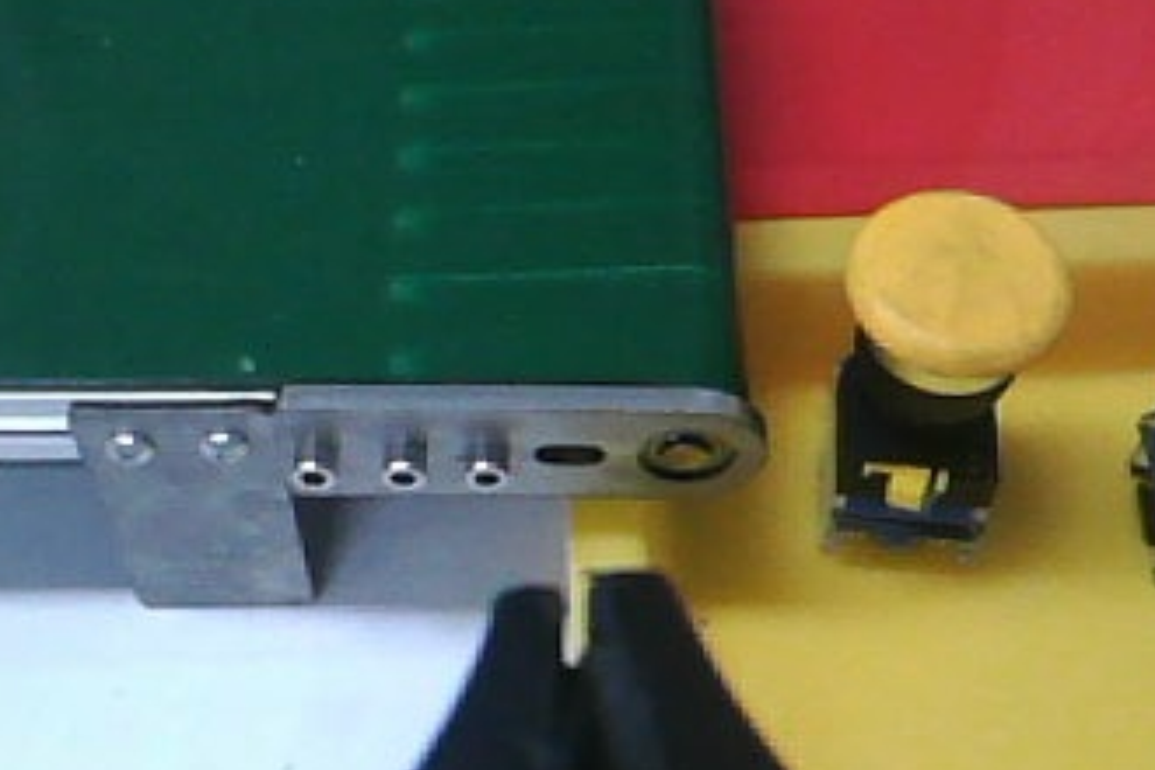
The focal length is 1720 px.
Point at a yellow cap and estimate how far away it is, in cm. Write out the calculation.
Location: (957, 288)
Edge pixels: (893, 203), (1017, 368)
Apparent size = √((1017 − 893)² + (368 − 203)²) = 206 px
True size ≈ 3.6 cm
Depth = focal length × true size ÷ apparent size = 1720 × 3.6 ÷ 206 = 30.1 cm
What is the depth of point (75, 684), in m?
0.324
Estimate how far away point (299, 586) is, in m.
0.327
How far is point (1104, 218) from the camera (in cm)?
35.6
